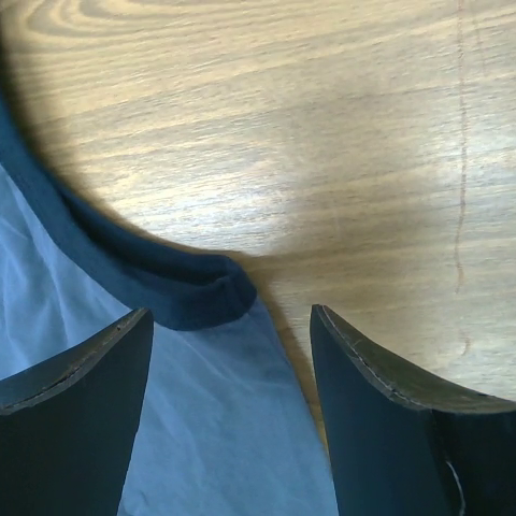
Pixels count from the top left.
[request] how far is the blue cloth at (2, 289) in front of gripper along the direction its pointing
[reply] Close to 5.4 centimetres.
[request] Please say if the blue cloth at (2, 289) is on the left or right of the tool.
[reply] Left.
